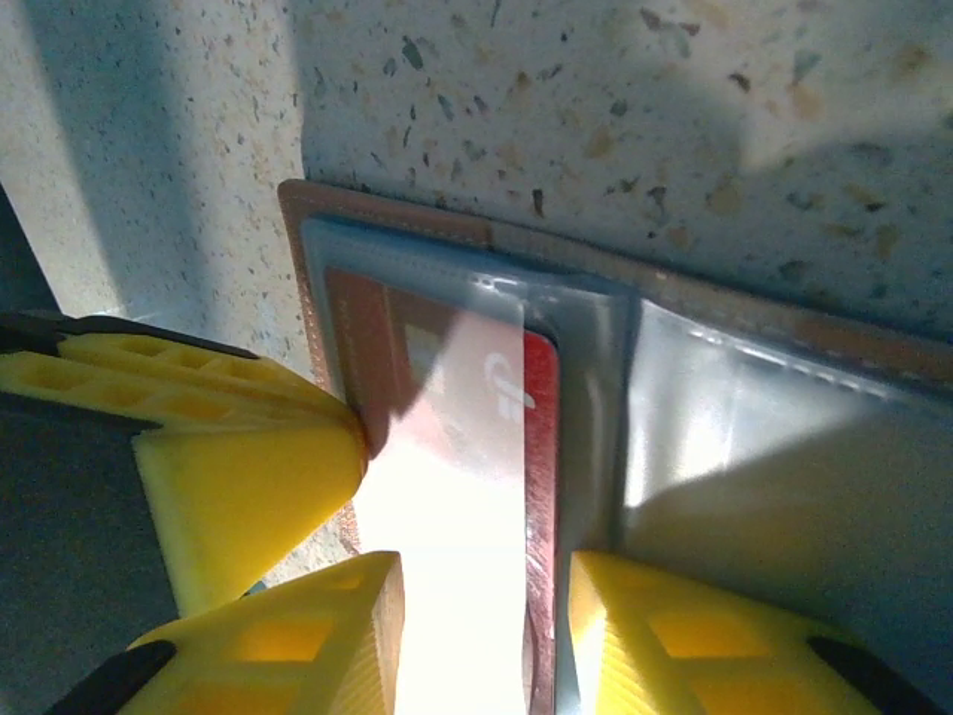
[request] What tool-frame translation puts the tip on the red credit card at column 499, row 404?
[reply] The fingertips need to go 0.1 inches right, 1.1 inches up and 0.4 inches forward.
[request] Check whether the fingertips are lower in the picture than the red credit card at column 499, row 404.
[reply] Yes.
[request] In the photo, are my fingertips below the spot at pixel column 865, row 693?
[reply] No.
